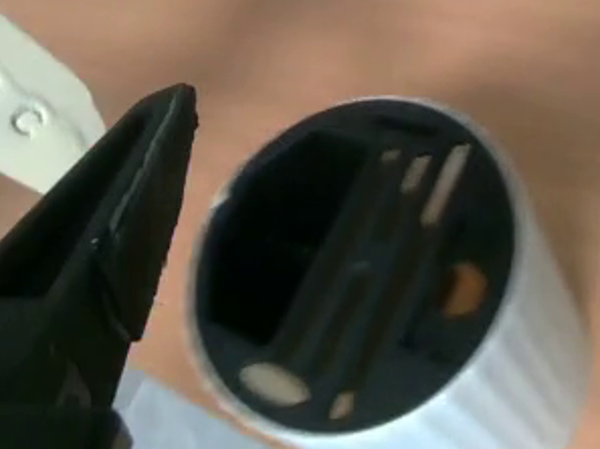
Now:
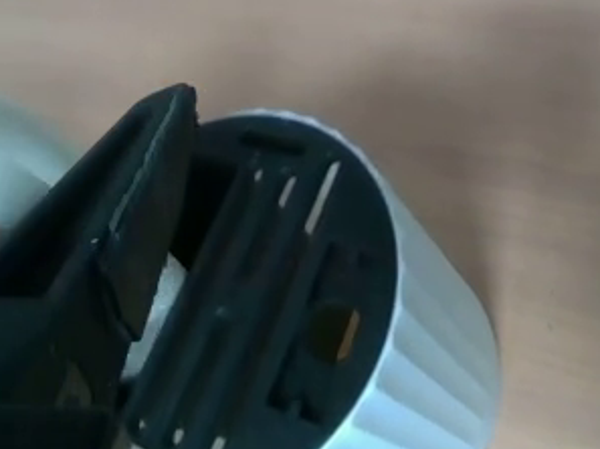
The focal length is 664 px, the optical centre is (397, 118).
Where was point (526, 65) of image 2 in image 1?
out of view
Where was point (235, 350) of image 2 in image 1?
[371, 301]
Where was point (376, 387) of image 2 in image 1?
[497, 341]
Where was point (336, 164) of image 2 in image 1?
[464, 146]
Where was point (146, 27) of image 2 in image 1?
[265, 26]
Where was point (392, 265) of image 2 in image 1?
[511, 239]
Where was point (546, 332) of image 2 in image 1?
out of view
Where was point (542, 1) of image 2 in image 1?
out of view
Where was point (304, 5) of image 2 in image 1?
[412, 11]
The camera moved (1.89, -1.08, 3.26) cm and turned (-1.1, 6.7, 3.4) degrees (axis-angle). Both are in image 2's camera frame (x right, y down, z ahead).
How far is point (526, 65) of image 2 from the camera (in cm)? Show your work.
Match in image 1: out of view, so can't triangulate
Estimated depth ≈ 49.6 cm
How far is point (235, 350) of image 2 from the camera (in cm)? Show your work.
Match in image 1: (371, 301)
Lens distortion: small
Corrected for the turn = (371, 301) rotated by (1.1, -6.7, -3.4) degrees = (304, 293)
Parallax in x = 304 - 235 = 69 px
Pixels from centre = 304 - 397 = -93 px
Depth = (focal length × move right - pixels from centre × move ahead) / parallax = (664 × 1.89 - (-93) × 3.26) / 69 = (1254.96 - (-303.18)) / 69 = 1558.14 / 69 = 22.6 cm
